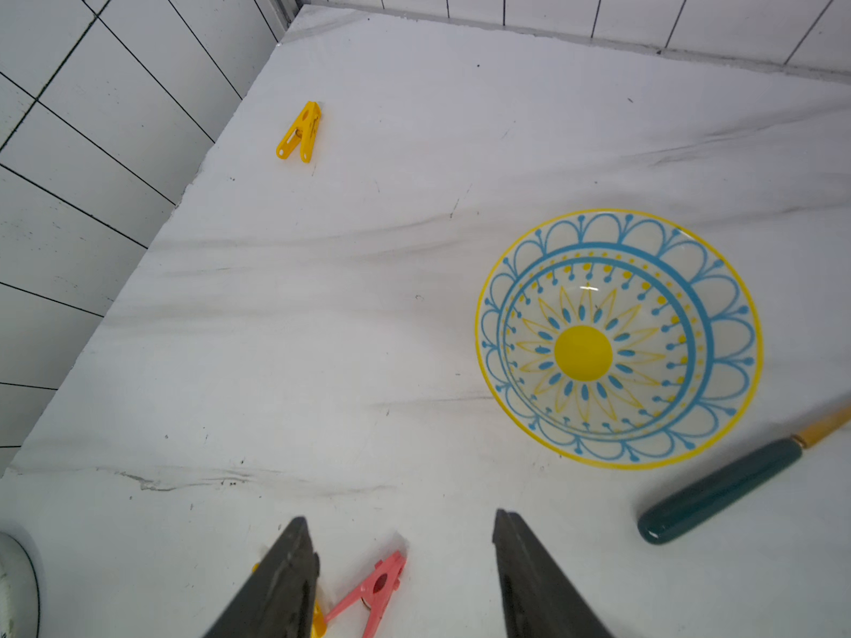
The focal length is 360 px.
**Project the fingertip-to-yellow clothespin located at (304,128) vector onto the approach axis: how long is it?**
That'd be 0.290 metres.

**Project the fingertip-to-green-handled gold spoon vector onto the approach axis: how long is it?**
That'd be 0.056 metres.

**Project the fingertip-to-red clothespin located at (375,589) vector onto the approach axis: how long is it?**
That'd be 0.055 metres.

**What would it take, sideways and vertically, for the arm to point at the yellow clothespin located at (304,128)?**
The offset is 0.076 metres left and 0.088 metres up.

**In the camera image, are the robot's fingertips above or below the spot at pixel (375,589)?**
In the camera image, the robot's fingertips are above the spot at pixel (375,589).

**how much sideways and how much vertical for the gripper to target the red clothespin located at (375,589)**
The offset is 0.009 metres left and 0.127 metres down.

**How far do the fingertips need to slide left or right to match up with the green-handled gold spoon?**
Something like 0.140 metres right.

